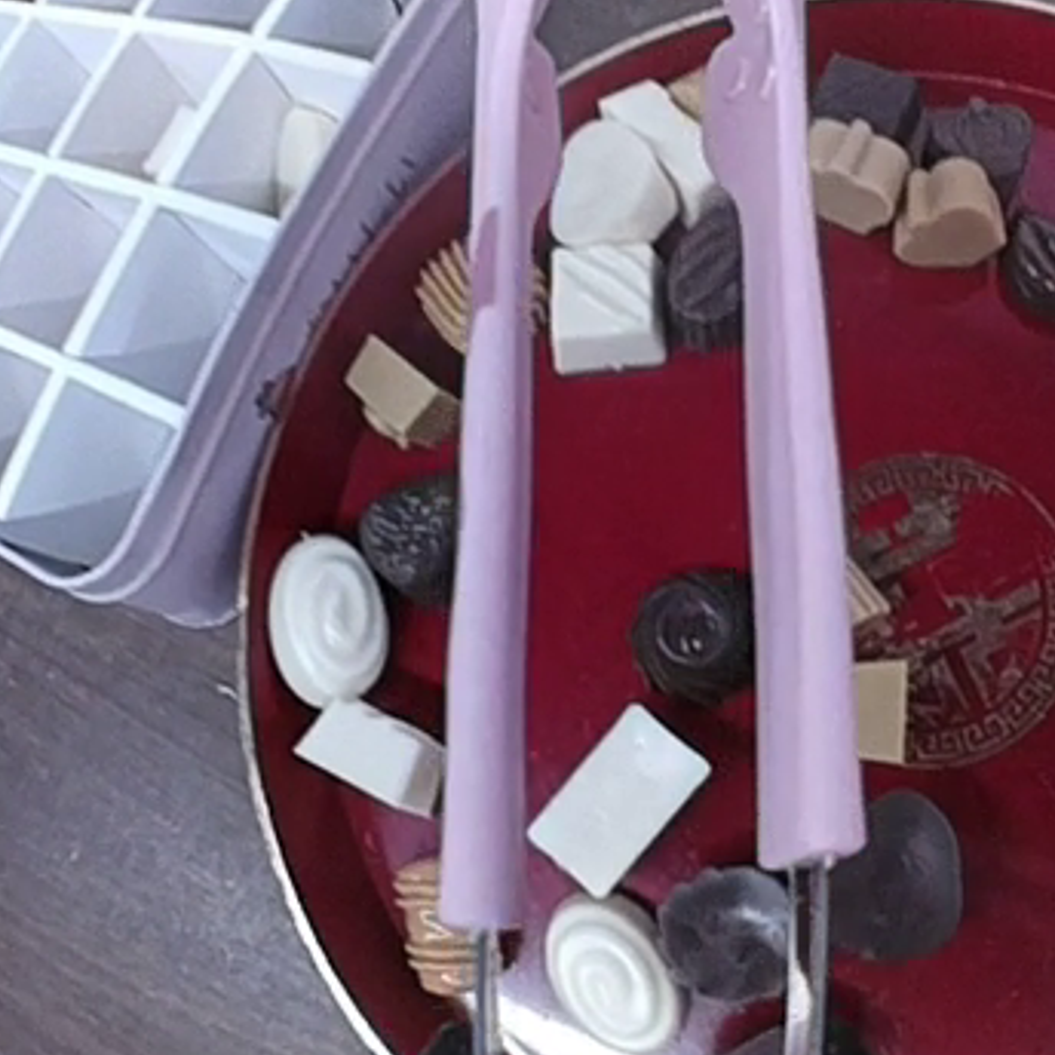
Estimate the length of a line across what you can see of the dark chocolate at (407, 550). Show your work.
True size ≈ 2.4 cm
Endpoints: (407, 486), (407, 596)
Size in the image = 596 − 486 = 110 px
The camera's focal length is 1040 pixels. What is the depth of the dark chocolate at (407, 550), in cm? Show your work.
Depth = focal length × true size / size in the image = 1040 × 2.4 / 110 = 22.7 cm
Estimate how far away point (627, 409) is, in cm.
24.2
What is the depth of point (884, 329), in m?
0.237
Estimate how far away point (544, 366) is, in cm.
24.7
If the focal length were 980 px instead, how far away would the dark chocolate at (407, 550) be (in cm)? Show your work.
Depth = focal length × true size / size in the image = 980 × 2.4 / 110 = 21.4 cm
